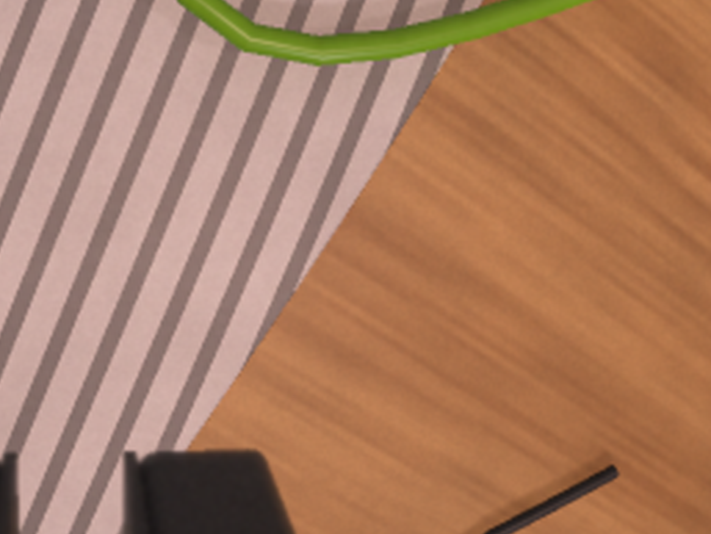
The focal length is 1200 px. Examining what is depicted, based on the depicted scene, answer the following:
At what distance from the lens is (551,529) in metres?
0.27

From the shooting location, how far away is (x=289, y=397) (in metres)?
0.25

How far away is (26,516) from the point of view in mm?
241

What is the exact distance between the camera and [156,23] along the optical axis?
22.5 centimetres

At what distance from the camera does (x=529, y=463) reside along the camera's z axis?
0.877ft

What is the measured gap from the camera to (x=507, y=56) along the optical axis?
0.24m

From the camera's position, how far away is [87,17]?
0.22 meters
